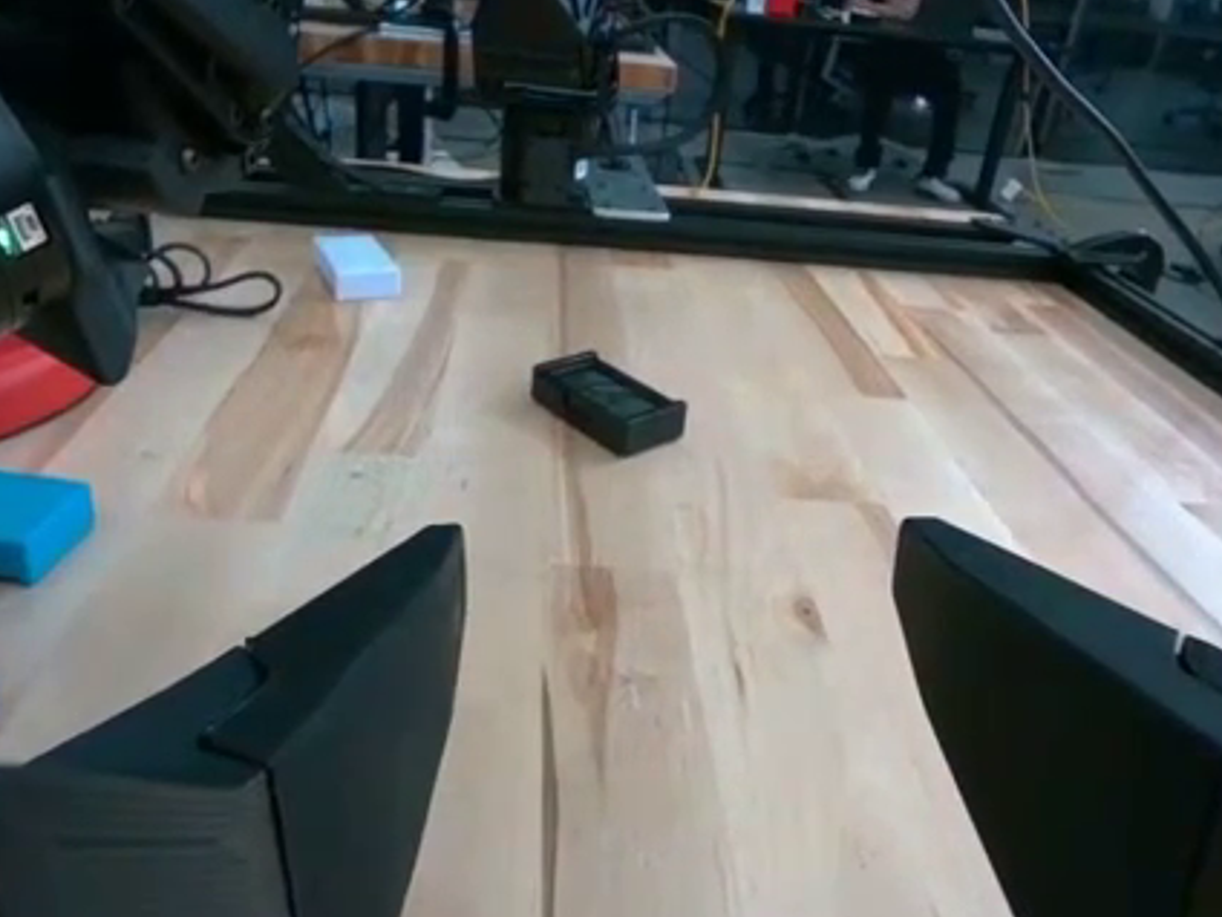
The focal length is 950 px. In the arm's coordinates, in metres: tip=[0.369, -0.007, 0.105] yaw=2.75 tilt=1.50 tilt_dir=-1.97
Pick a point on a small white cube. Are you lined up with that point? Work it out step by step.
Small white cube: pixel (361, 272)
Spot straight below the gripper: below the picture
Gap right in the picture ≈ -0.138 m
Gap up in the picture ≈ 0.384 m
Picture right, in the arm's axes = (cos(yaw), sin(yaw)) = (cos(2.75), sin(2.75)) = (-0.924, 0.382)
Picture up, in the arm's axes = (-sin(yaw), cos(yaw)) = (-0.382, -0.924)
Move = gap right · picture right + gap up · picture up = -0.138 · (-0.924, 0.382) + 0.384 · (-0.382, -0.924) = (-0.019, -0.408) m
New position = tip + move = (0.369, -0.007) + (-0.019, -0.408) = (0.350, -0.415) m
Distance to move = √((-0.019)² + (-0.408)²) = 0.408 m
Lined up (within 0.02 m)? 0.408 ≥ 0.02, so no
